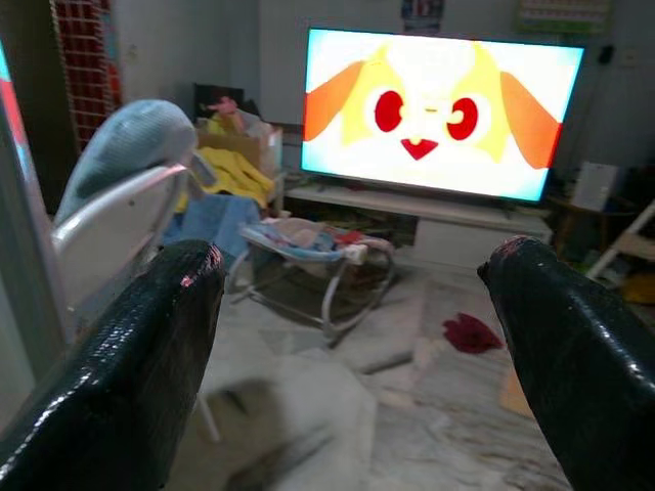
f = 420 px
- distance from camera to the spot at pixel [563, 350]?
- ~7.1cm
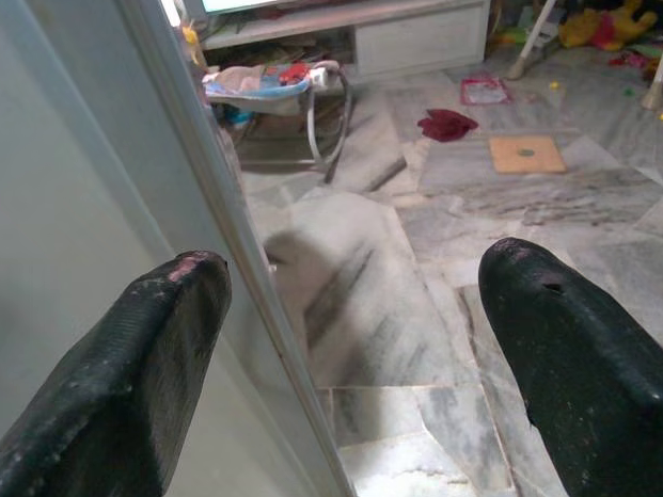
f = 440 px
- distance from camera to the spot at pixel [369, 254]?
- ~119.6cm
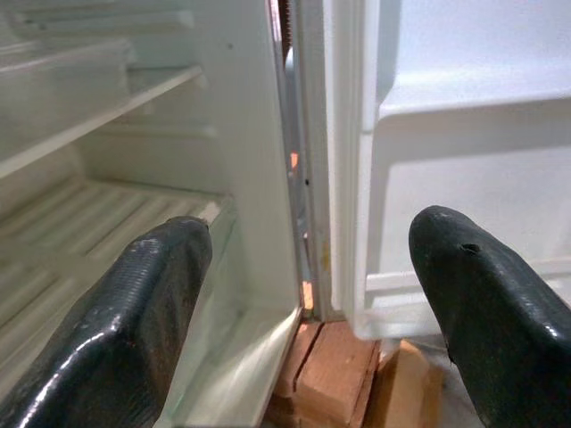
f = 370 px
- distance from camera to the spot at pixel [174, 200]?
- ~47.4cm
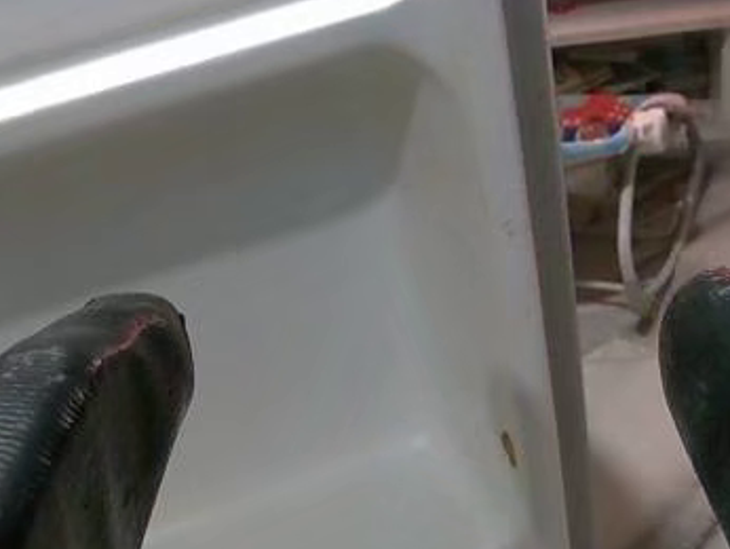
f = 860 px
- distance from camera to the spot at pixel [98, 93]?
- ~21.3cm
